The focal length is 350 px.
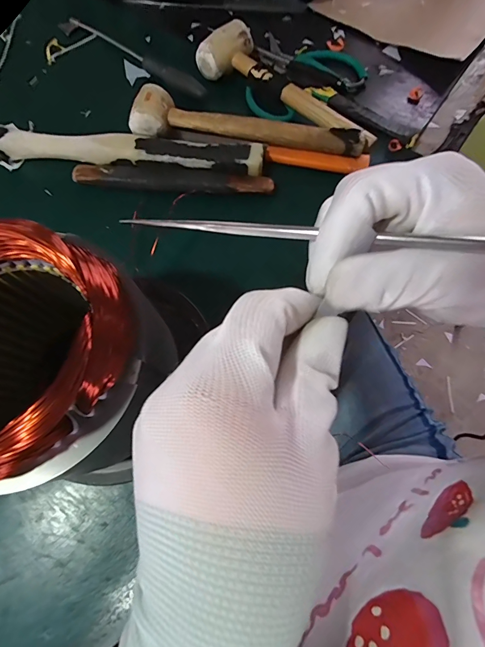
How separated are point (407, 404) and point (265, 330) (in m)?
0.468

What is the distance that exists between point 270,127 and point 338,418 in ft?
1.323

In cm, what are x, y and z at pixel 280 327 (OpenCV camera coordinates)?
(1.5, 0.2, 13.3)

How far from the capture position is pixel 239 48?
0.451 meters

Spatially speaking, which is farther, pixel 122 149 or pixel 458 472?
pixel 122 149

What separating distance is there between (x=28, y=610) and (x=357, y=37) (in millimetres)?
783

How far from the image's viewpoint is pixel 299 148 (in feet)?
1.313

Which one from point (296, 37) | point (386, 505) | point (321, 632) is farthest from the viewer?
point (296, 37)

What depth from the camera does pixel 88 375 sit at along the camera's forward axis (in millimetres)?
188

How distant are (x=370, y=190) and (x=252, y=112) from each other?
373 millimetres

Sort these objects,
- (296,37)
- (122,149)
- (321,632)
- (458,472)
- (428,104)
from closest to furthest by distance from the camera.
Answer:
1. (321,632)
2. (458,472)
3. (122,149)
4. (428,104)
5. (296,37)

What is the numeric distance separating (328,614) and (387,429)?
302 mm

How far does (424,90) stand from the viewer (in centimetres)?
46.8

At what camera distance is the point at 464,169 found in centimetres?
15.5

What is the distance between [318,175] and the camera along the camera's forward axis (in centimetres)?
40.6

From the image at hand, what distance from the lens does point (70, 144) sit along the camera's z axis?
41.3 centimetres

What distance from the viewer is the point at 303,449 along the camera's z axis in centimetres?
12.2

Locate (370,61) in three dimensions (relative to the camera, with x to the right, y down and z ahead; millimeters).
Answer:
(183, -375, 501)

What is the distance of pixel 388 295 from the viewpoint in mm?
146

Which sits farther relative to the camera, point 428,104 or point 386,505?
point 428,104

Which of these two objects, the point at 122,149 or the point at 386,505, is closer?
the point at 386,505

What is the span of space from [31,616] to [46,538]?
0.193ft

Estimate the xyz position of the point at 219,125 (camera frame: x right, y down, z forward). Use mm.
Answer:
(-26, -226, 401)
